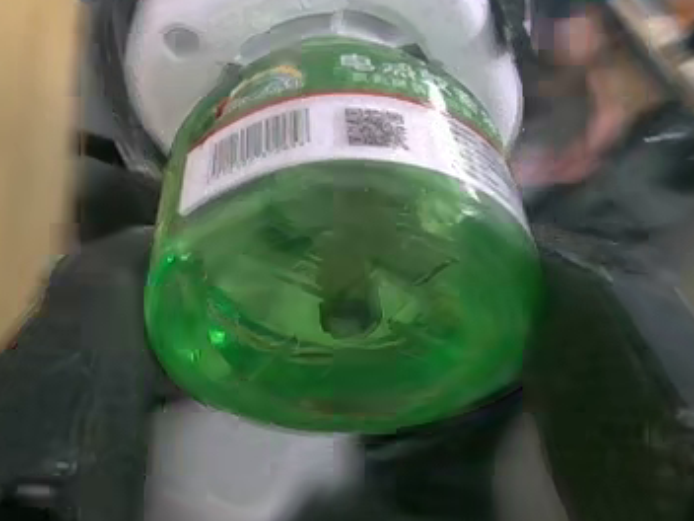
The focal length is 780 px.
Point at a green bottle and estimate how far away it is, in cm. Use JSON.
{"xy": [346, 281], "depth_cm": 8.2}
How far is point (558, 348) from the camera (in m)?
0.079
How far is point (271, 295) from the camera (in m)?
0.083
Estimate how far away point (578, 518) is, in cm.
7.3
